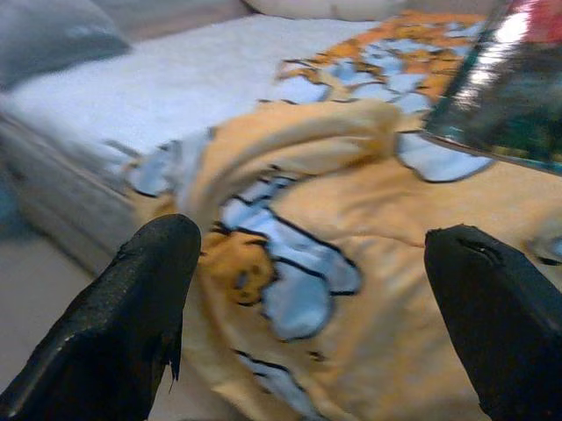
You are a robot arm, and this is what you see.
| the spot at (511,73) distance to camera | 26.1cm. |
| the spot at (100,236) distance to camera | 84.3cm. |
| straight-line distance the spot at (100,236) to the spot at (478,325) | 90.0cm. |
| the spot at (449,233) z distance from camera | 9.1cm. |
| depth reading for the spot at (478,325) | 7.6cm. |
| camera-to-spot at (170,110) distance | 75.3cm. |
| the spot at (503,388) depth | 6.8cm. |
